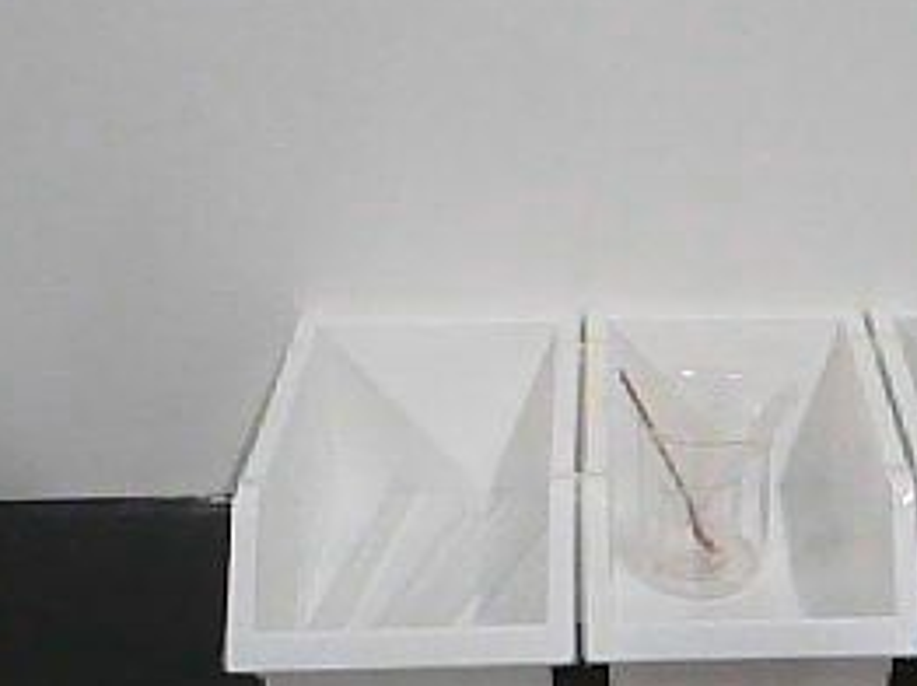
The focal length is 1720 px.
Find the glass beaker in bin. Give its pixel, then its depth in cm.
(705, 442), 96.9 cm
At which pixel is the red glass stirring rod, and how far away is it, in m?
(701, 533), 0.928 m
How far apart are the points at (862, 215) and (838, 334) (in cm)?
6.8
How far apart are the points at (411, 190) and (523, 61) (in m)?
0.094
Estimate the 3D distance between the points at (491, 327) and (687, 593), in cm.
18.1
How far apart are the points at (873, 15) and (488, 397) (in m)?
0.297
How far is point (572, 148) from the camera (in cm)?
91.9
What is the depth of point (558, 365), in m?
0.939
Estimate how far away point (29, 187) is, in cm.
91.5
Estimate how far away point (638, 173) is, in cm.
92.5
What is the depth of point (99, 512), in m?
0.988
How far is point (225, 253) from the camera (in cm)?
92.8
